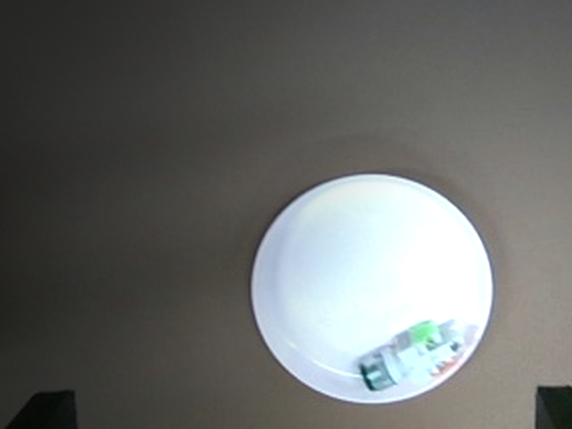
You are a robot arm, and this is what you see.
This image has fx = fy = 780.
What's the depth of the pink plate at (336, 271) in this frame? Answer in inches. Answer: Approximately 24.0 in.
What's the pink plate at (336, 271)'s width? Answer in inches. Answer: Approximately 7.4 in.
